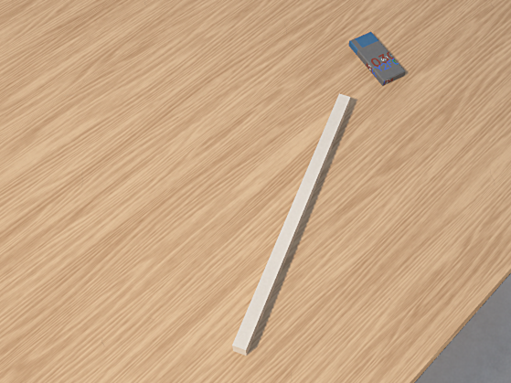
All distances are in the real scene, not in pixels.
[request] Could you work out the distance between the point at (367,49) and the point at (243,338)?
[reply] 273 mm.
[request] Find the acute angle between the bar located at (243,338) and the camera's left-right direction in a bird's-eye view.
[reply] 68 degrees.
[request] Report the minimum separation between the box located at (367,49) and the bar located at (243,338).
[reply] 36 mm.
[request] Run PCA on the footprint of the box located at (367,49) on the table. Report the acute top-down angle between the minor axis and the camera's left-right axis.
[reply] 27 degrees.
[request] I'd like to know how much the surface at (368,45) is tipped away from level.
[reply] 0 degrees.
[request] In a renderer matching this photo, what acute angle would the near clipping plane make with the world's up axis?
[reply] 59 degrees.
